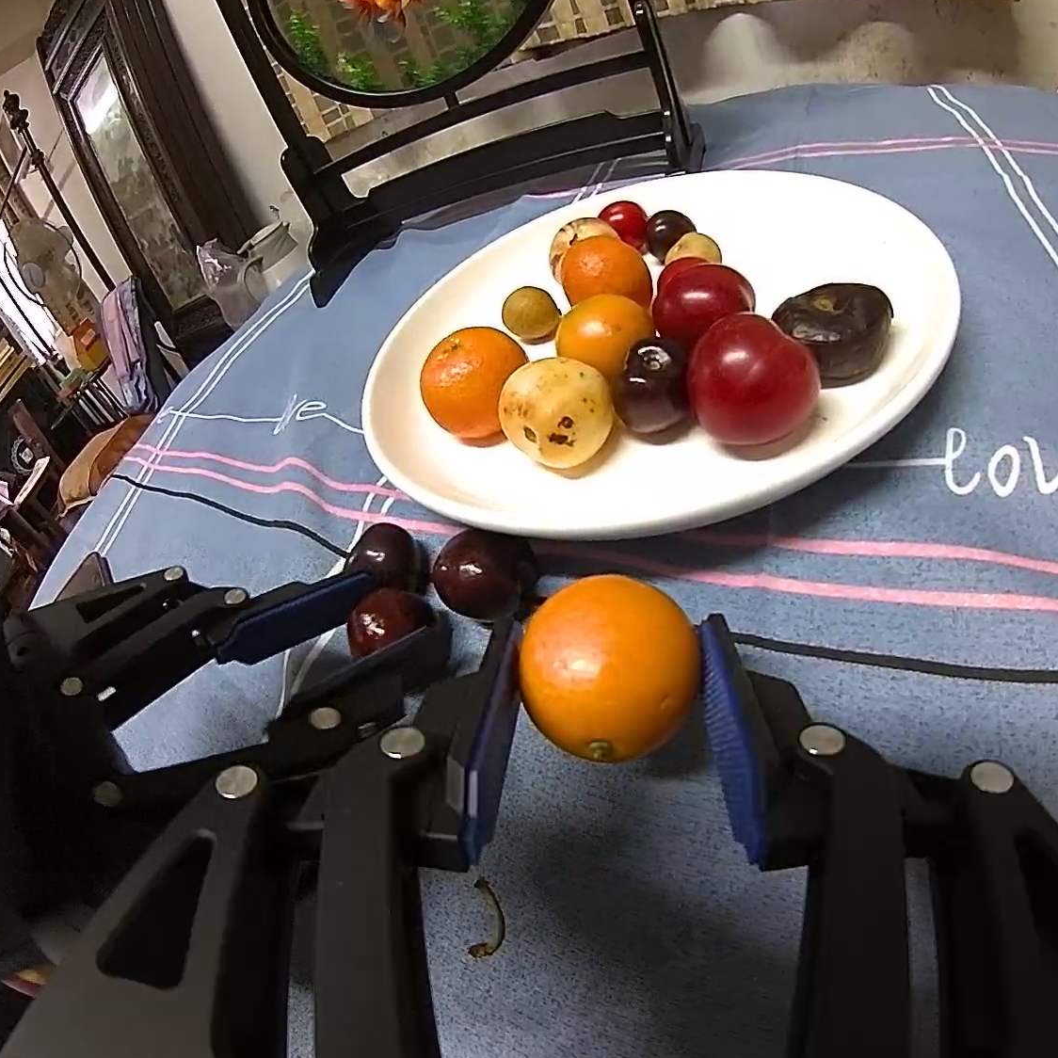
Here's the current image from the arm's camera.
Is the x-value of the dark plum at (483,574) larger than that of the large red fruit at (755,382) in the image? no
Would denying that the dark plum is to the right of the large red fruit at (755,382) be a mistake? no
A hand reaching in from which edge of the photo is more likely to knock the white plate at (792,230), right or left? right
